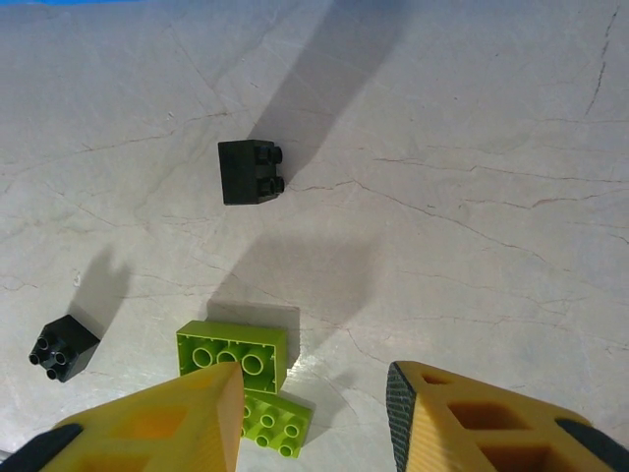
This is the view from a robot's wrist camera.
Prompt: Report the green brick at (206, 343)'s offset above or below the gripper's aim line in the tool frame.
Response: 8.7 cm down

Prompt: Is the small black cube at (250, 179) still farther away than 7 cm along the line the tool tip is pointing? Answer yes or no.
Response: Yes

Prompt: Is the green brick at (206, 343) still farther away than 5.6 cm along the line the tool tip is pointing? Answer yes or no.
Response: Yes

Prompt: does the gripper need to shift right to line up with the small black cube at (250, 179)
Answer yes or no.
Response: No

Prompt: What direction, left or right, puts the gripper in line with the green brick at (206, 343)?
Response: left

